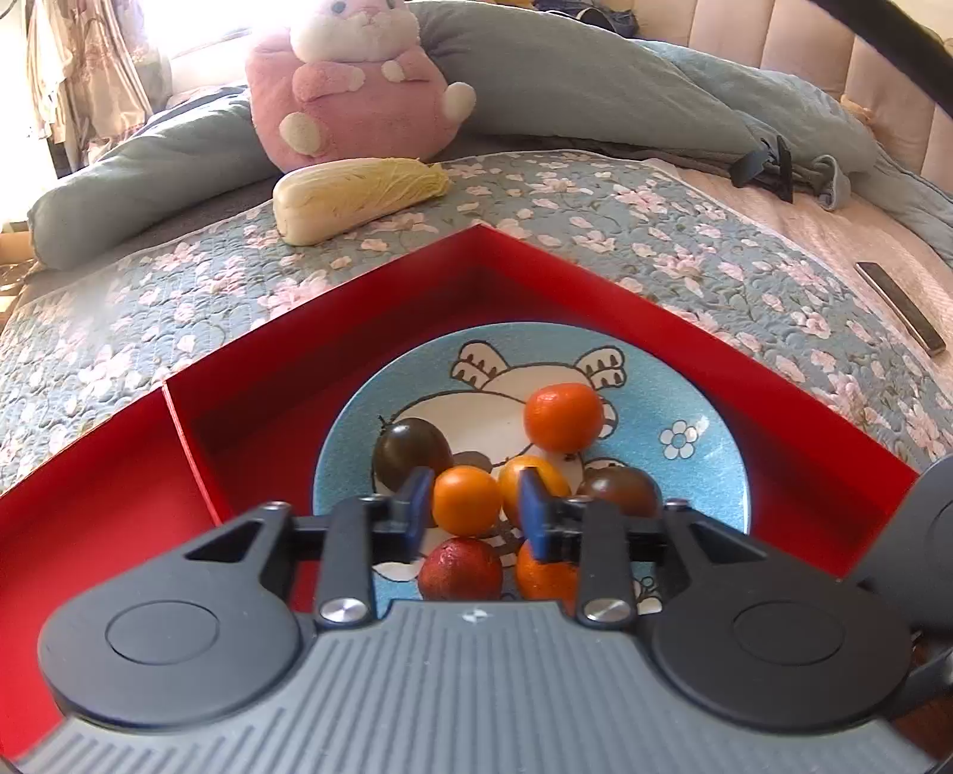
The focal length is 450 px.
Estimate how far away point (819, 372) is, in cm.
27.1
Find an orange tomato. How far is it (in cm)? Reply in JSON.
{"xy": [537, 581], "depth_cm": 15.3}
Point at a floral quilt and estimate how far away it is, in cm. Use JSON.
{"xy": [726, 283], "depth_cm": 36.1}
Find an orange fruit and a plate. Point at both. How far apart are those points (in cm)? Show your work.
Orange fruit: pixel (564, 417), depth ≈ 20.9 cm
Plate: pixel (471, 380), depth ≈ 26.0 cm
Difference across the image ≈ 4.8 cm
Depth difference = 26.0 - 20.9 = 5.1 cm
Total distance = √(difference across the image² + depth difference²) = √(4.8² + 5.1²) = 7.0 cm
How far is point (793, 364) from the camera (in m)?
0.282
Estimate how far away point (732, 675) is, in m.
0.039
